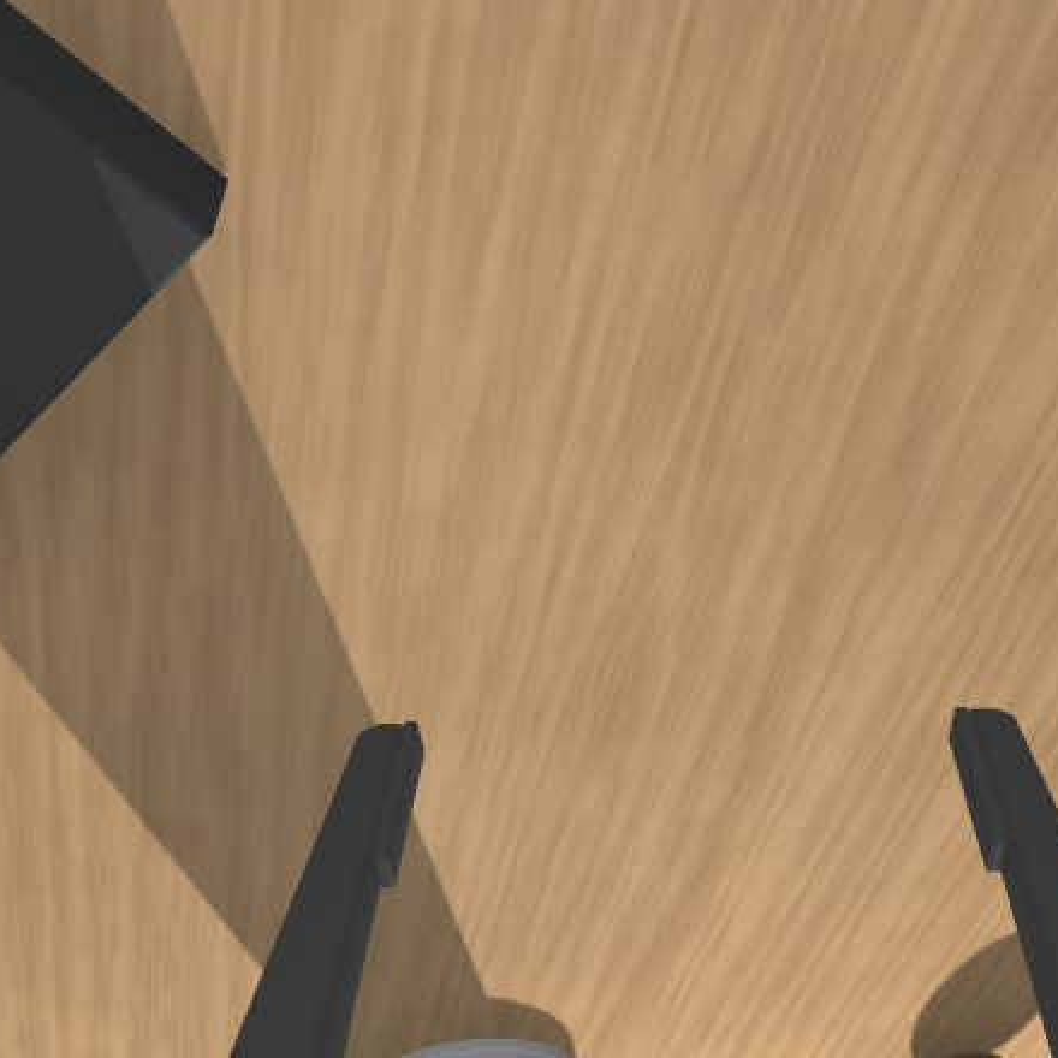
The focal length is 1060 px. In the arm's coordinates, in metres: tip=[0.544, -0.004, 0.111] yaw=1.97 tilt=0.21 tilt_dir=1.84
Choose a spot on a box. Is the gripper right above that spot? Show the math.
Box: pixel (20, 234)
Where the gripper would land: (562, 314)
Error right in the picture ≈ -0.078 m
Error up in the picture ≈ 0.036 m
Picture right, in the arm's axes = (cos(yaw), sin(yaw)) = (cos(1.97), sin(1.97)) = (-0.389, 0.921)
Picture up, in the arm's axes = (-sin(yaw), cos(yaw)) = (-0.921, -0.389)
Move = error right × picture right + error up × picture up = -0.078 × (-0.389, 0.921) + 0.036 × (-0.921, -0.389) = (-0.003, -0.086) m
New position = tip + move = (0.544, -0.004) + (-0.003, -0.086) = (0.541, -0.090) m
Length of the move = √((-0.003)² + (-0.086)²) = 0.086 m
Lined up (within 0.02 m)? 0.086 ≥ 0.02, so no
